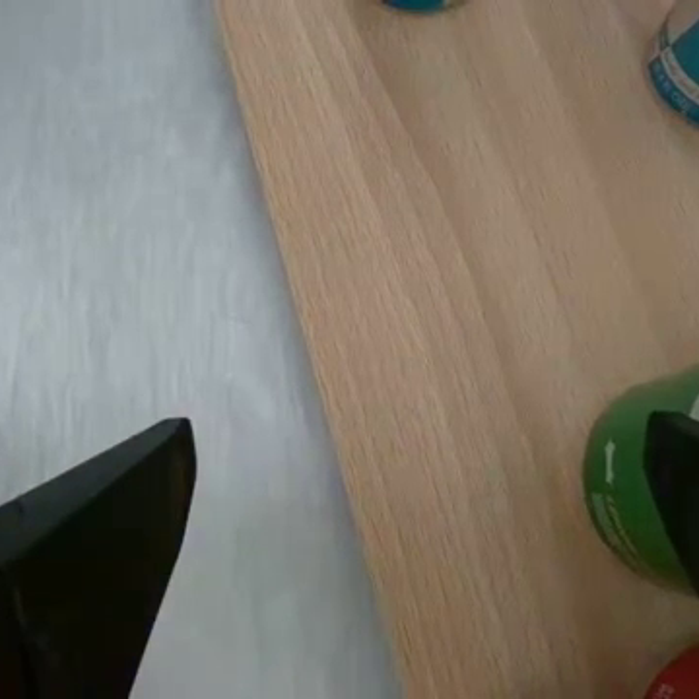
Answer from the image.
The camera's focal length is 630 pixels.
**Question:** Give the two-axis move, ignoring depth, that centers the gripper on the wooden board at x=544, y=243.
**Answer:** 2.1 inches to the right and 0.5 inches up, roughly.

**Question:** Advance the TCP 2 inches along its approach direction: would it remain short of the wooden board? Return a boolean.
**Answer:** True

